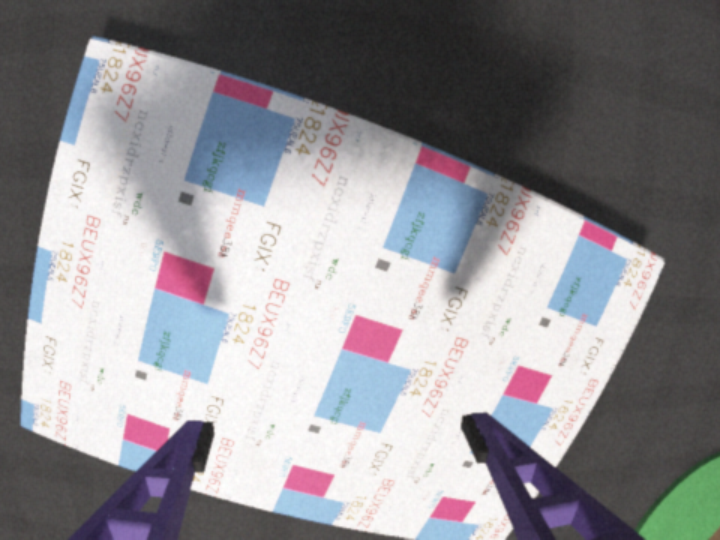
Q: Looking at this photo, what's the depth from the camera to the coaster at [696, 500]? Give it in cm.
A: It's 21.4 centimeters away.
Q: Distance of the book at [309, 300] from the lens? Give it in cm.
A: 14.0 centimeters from the camera.
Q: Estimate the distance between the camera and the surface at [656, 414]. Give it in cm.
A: 19.2 centimeters or so.
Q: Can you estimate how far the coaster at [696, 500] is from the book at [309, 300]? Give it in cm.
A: Close to 25.8 centimeters.
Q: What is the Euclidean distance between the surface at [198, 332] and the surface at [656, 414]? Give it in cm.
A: Around 20.1 centimeters.
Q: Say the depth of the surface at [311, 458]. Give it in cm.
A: Depth: 15.6 centimeters.
